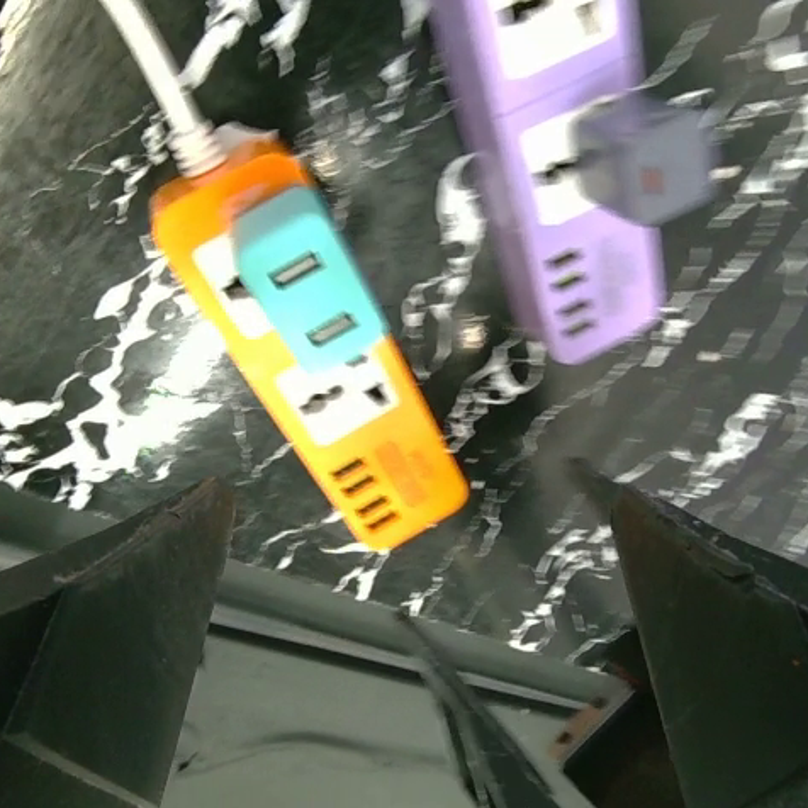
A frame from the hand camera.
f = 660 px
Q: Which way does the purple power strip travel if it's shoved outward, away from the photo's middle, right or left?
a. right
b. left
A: a.
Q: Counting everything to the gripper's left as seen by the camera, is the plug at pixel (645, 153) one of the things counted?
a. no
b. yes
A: a.
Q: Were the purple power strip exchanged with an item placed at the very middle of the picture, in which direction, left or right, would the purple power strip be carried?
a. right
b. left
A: b.
